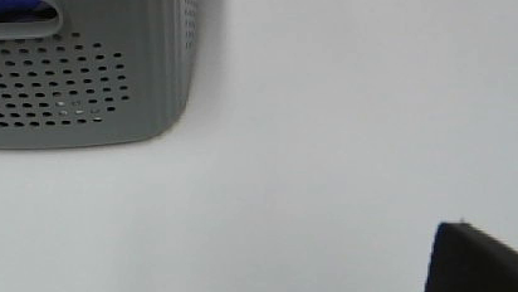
(1) Which way should the grey basket at <35, 83> be pushed to move it toward the nearest side edge of the photo, right or left?
Options: left | right
Solution: left
(2) Suppose a sheet of paper hides the photo's left half. Would most of the grey basket at <35, 83> be hidden?
Options: yes | no
Solution: yes
